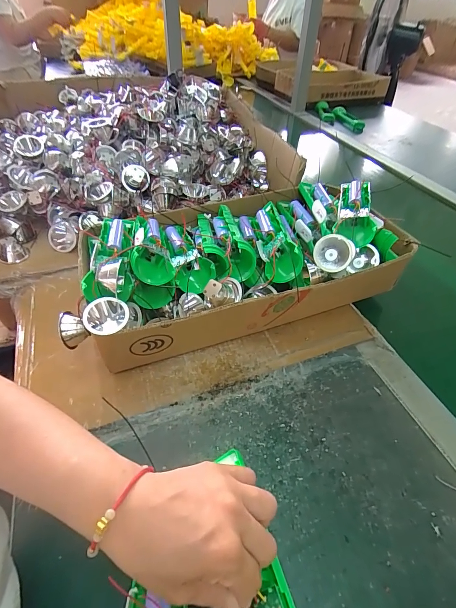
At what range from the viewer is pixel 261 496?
0.231m

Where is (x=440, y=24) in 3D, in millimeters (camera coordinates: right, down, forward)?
(1131, -1488, 1730)

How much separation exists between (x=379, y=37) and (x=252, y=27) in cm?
40.1

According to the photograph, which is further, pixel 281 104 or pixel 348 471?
pixel 281 104

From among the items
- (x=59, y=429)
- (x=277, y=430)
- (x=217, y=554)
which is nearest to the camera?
(x=217, y=554)

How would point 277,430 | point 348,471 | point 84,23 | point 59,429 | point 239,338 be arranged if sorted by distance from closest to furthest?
point 59,429, point 348,471, point 277,430, point 239,338, point 84,23

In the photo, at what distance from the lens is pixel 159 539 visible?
193mm

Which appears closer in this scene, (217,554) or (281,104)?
(217,554)

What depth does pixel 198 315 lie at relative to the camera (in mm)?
344

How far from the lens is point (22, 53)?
0.997 meters

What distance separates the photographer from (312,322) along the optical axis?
432mm

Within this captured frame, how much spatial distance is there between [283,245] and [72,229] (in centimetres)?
32.5

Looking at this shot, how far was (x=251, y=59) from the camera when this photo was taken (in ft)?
3.428

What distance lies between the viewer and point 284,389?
0.370 metres

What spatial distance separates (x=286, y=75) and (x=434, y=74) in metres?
1.590

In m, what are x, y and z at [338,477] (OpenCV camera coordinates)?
(0.104, 0.163, 0.305)

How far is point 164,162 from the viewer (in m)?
0.515

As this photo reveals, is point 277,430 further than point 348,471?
Yes

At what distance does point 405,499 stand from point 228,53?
1.193m

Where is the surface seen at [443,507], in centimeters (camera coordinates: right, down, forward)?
(18.8, 17.7, 28.4)

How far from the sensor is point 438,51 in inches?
72.66

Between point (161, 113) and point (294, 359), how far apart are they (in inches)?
17.62

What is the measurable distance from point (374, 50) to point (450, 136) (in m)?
1.150
